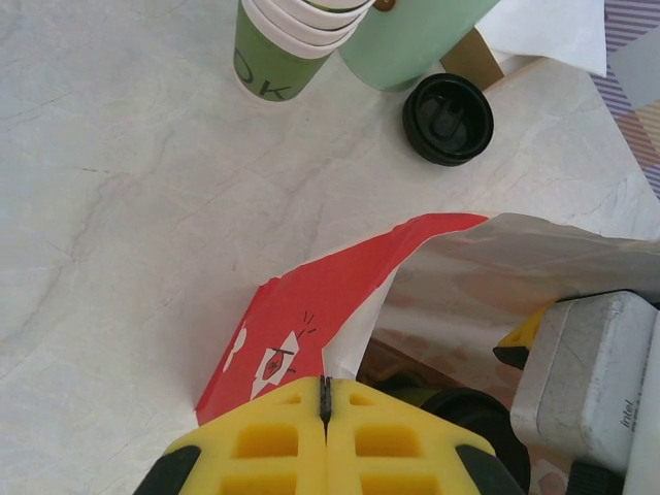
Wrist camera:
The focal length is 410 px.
If the cup were spun around to face directly toward the black lid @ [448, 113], which side of the picture would it be facing, left or right?
1) left
2) right
Answer:
2)
If a divider were set up midway between the black lid and the cup, which compartment would the black lid end up in, from the camera's view: right or left?
1) left
2) right
Answer:
2)
